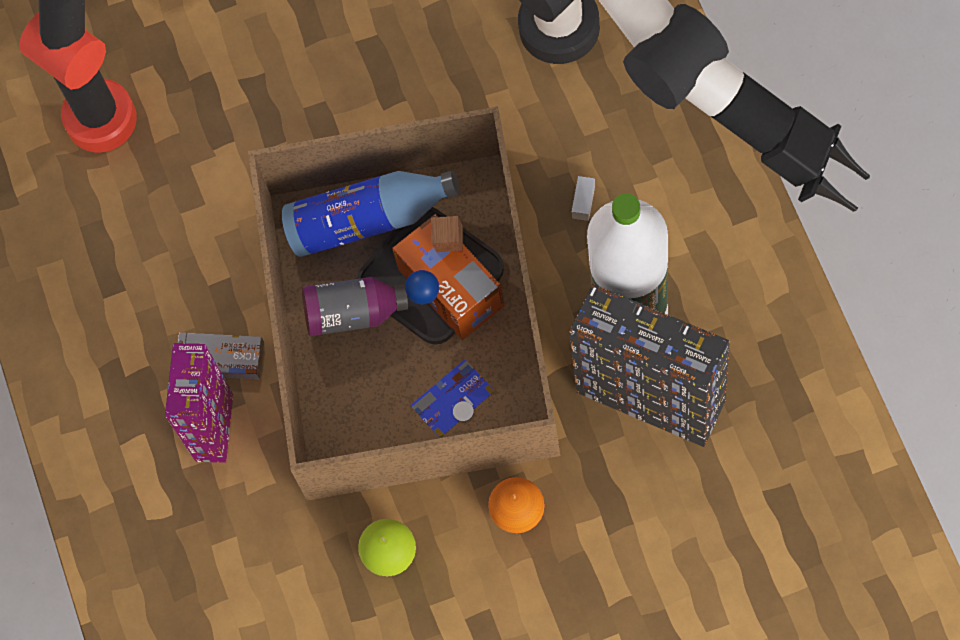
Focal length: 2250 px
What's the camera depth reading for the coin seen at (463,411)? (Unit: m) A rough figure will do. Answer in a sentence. The coin seen at (463,411) is at a depth of 2.6 m.
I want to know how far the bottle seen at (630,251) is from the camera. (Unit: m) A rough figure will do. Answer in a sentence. The distance from the camera to the bottle seen at (630,251) is 2.4 m.
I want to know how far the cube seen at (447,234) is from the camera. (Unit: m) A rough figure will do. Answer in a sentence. The cube seen at (447,234) has a depth from the camera of 2.6 m.
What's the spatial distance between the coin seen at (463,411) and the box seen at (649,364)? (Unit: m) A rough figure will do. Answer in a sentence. The Euclidean distance from the coin seen at (463,411) to the box seen at (649,364) measures 0.3 m.
